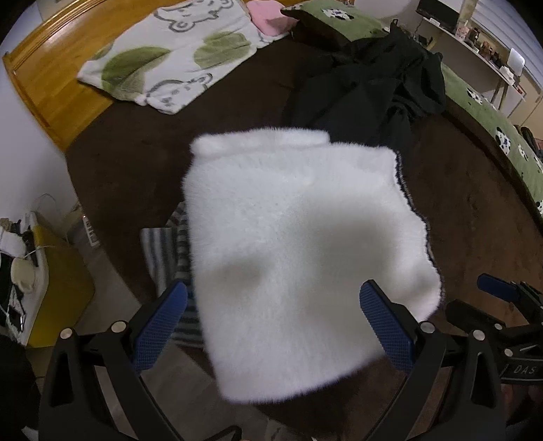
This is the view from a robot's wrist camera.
What distance is the striped garment at (163,249) from the camera at?
Answer:
27.0 centimeters
What's the range from the camera to the brown bedspread at (128,165)?
Answer:
37.8 centimeters
The point at (294,89): how much farther than the point at (407,241)?
Answer:
25.5 centimeters
Depth of the bear-print pillow at (171,49) from the viewer?
Answer:
41.4 centimeters
Tell me the distance between the camera and the point at (112,314).
Answer:
62.1 centimeters
Could you estimate how far the folded white fleece at (297,256) is from the camera?
Answer:
20.1 centimeters
